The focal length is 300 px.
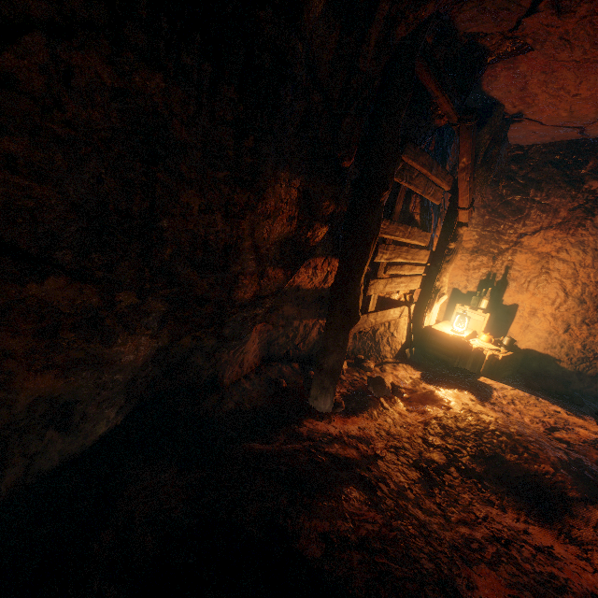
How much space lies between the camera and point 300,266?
3.65 meters

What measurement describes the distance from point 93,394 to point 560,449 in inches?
199

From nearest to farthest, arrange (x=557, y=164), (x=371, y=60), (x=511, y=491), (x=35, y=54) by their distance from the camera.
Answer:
(x=35, y=54) < (x=371, y=60) < (x=511, y=491) < (x=557, y=164)

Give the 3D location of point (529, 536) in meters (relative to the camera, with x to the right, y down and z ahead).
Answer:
(2.01, 2.07, 2.60)

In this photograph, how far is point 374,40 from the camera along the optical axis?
2615 millimetres

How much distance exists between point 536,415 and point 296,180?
4794mm

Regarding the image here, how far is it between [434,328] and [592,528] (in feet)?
11.2

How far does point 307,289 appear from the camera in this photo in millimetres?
4320

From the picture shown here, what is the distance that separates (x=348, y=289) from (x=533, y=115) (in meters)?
4.68

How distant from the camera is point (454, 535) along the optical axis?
2.43 meters

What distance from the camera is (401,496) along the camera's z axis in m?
2.65

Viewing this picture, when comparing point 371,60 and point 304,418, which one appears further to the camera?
point 304,418

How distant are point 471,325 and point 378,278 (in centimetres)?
344

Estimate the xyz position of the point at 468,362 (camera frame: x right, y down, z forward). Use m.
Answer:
(3.22, 1.20, 5.67)

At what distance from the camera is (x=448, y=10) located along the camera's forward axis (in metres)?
3.06

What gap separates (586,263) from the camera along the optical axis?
5586 millimetres

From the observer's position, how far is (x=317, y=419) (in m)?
3.53

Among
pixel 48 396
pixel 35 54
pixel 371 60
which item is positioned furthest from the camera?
pixel 371 60

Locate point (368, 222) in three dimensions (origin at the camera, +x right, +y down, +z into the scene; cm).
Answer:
(72, -79, 309)

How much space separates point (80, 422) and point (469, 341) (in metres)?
6.01

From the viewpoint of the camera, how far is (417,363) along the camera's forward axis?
17.6 ft

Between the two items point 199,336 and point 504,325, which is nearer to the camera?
point 199,336

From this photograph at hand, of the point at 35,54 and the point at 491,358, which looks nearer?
the point at 35,54
